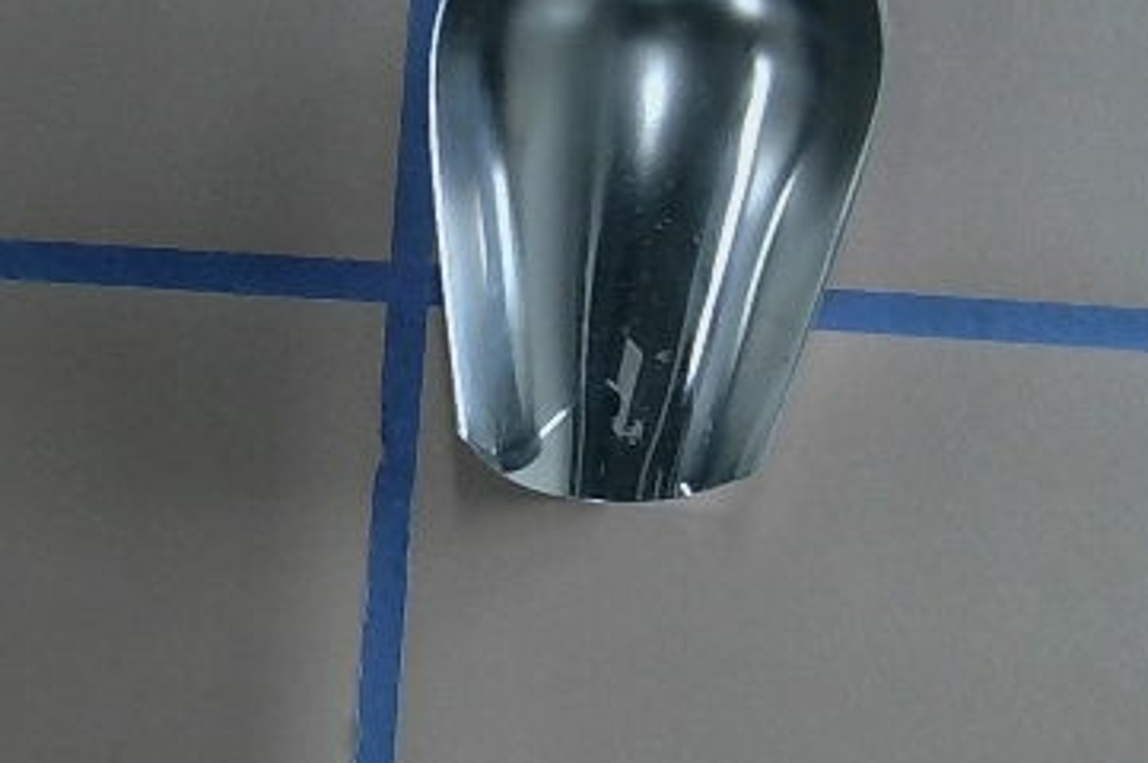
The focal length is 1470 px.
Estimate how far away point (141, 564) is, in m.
0.36
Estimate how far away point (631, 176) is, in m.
0.33
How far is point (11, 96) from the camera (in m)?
0.37
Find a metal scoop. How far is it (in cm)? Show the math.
Pixel: (659, 23)
Endpoints: (434, 71), (879, 71)
Size in the image = 879 - 434 = 445 px
Physical size ≈ 9.5 cm
Depth = focal length × physical size / size in the image = 1470 × 9.5 / 445 = 31.4 cm
